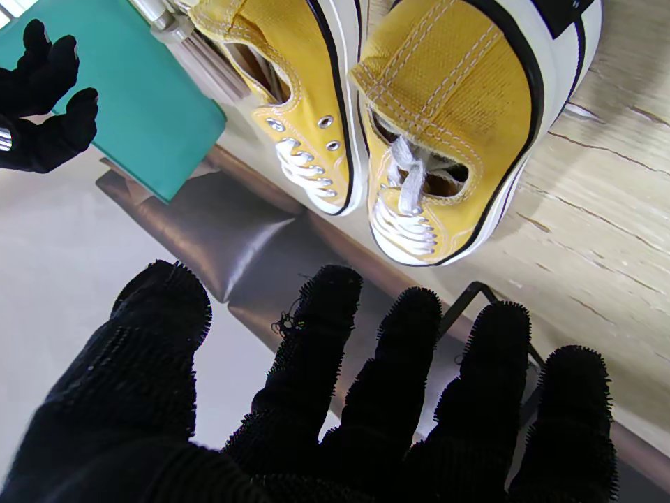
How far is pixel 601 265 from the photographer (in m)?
0.211

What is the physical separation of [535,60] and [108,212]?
80.4 cm

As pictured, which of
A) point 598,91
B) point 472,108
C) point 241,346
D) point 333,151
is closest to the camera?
point 472,108

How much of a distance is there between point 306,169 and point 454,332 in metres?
0.350

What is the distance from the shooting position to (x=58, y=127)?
0.893 feet

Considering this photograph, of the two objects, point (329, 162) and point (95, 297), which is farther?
point (95, 297)

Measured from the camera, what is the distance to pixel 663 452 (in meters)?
0.374

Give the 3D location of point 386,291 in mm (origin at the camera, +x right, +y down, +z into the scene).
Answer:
(78, 60, 568)

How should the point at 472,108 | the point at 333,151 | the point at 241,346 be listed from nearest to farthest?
the point at 472,108
the point at 333,151
the point at 241,346

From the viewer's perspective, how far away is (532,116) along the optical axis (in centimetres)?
10.2

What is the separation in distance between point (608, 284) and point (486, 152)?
0.551 feet

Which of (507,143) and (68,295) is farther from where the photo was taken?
(68,295)

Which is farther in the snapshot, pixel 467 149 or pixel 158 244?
pixel 158 244

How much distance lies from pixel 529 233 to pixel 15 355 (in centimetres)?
83.0

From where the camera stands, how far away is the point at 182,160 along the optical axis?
0.518 m

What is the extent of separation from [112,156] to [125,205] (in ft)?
1.000

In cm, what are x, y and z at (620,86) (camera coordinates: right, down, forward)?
(9.3, -5.3, 12.6)

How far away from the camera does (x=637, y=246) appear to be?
0.586 ft

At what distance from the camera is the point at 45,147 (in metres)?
0.268

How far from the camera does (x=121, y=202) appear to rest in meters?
0.737

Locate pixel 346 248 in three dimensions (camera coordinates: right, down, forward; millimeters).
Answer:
(19, -4, 613)

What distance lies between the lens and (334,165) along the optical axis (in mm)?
251

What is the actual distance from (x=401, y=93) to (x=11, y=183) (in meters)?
0.994
